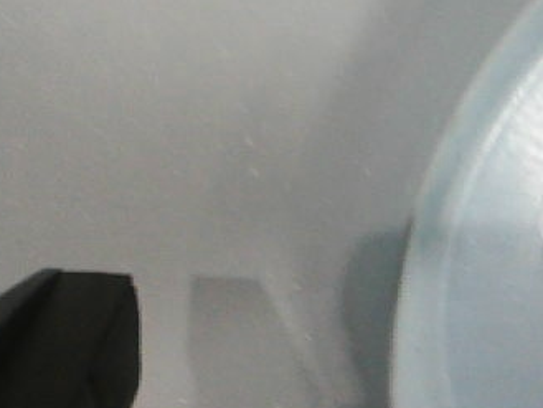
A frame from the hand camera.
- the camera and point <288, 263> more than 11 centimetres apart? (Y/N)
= Y
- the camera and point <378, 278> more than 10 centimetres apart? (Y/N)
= Y
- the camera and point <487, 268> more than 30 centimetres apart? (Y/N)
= N
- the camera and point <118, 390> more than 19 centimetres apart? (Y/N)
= N
